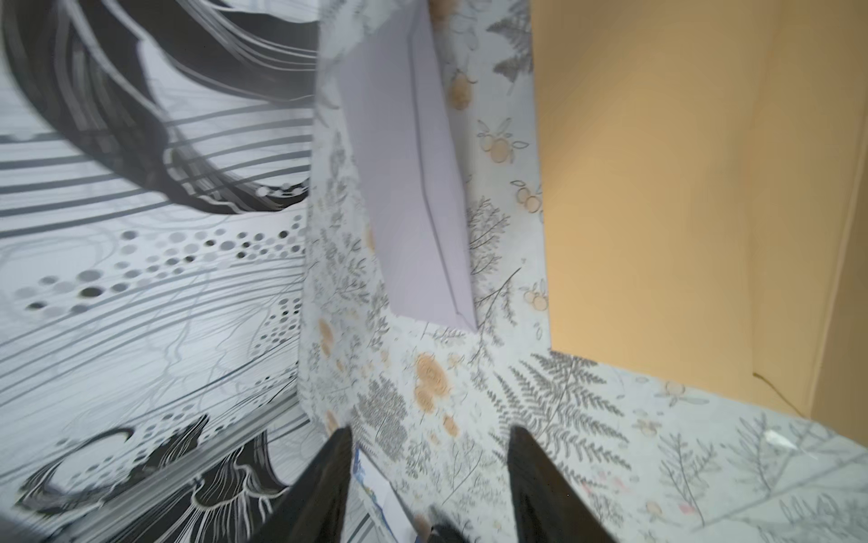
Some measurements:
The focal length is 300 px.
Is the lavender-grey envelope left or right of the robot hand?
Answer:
Left
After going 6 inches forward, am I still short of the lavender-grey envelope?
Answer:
Yes
